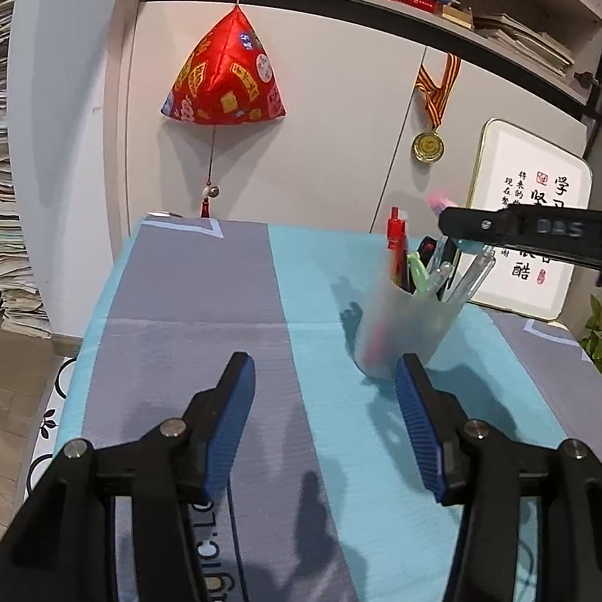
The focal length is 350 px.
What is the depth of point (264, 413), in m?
0.236
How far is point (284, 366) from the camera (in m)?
0.275
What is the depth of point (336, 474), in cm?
20.8
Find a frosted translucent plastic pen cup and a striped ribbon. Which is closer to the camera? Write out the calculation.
Frosted translucent plastic pen cup: pixel (398, 324), depth ≈ 25.1 cm
Striped ribbon: pixel (436, 95), depth ≈ 57.5 cm
Compare the depths: 25.1 < 57.5
Closer: frosted translucent plastic pen cup
